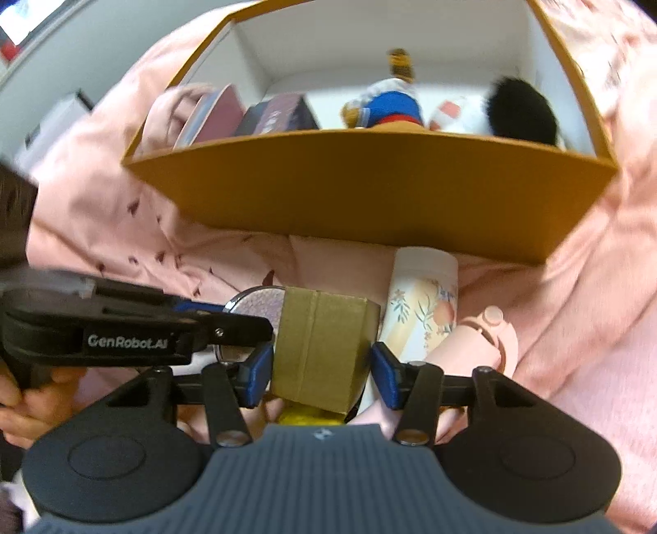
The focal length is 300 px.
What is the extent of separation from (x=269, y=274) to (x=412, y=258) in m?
0.110

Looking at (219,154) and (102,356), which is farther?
(219,154)

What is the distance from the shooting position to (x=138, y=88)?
0.231 m

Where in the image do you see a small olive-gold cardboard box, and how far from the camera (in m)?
(325, 349), 0.130 m

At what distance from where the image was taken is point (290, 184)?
0.555 feet

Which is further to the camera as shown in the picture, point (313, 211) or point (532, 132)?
point (313, 211)

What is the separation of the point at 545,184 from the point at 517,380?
0.104 m

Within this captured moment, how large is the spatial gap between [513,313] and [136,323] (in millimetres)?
197

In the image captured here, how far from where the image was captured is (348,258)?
223 millimetres

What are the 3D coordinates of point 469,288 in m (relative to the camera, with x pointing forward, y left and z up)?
(0.186, -0.096, -0.009)

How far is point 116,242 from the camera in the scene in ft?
0.761

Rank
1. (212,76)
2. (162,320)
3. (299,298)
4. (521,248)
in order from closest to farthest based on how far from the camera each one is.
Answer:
(162,320) < (299,298) < (521,248) < (212,76)

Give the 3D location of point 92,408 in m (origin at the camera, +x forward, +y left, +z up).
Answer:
(0.055, 0.057, -0.033)

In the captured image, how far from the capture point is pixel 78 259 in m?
0.216

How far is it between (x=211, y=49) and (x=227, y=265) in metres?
0.225

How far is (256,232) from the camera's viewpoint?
0.866ft

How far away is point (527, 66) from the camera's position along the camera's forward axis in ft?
0.562

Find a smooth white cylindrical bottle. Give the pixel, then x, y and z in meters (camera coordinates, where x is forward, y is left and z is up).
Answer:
(423,304), at (0.173, -0.058, -0.017)

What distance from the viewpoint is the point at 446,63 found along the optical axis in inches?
9.76
